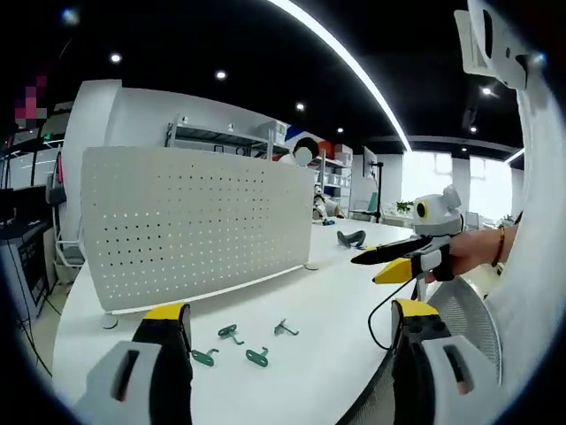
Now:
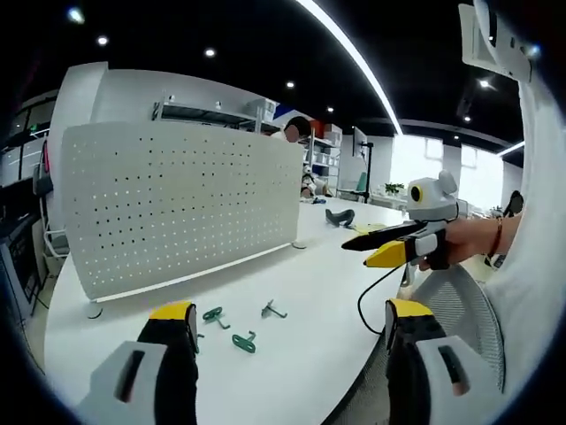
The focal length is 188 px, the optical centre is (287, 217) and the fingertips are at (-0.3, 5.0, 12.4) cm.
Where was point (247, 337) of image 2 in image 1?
[260, 352]
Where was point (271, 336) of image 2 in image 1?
[283, 352]
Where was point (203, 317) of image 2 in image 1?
[218, 333]
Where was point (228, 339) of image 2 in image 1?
[242, 354]
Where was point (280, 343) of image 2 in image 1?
[292, 360]
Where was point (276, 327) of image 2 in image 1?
[288, 344]
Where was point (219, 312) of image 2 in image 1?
[234, 329]
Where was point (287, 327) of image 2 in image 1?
[299, 344]
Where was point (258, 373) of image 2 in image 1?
[270, 385]
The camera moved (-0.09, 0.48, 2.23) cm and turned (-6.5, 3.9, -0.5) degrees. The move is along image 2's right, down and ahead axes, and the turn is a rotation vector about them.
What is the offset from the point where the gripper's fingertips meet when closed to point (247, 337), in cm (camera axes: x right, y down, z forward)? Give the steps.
Match in image 1: (260, 352)
Lens distortion: too large to triangulate
Estimated depth ≈ 27.0 cm
Right of the camera ≈ -7.0 cm
Down from the camera ≈ 20.8 cm
From the fingertips = (right, down, depth) - fingertips = (-7.0, 20.8, 27.0) - (-0.3, 5.0, 12.4) = (-6.7, 15.8, 14.6) cm
Between the fingers? no
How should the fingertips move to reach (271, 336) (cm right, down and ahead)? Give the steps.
Match in image 1: (283, 352)
Lens distortion: too large to triangulate
Estimated depth ≈ 28.0 cm
Right of the camera ≈ -2.9 cm
Down from the camera ≈ 20.8 cm
From the fingertips = (right, down, depth) - fingertips = (-2.9, 20.8, 28.0) - (-0.3, 5.0, 12.4) = (-2.6, 15.8, 15.6) cm
Between the fingers? no
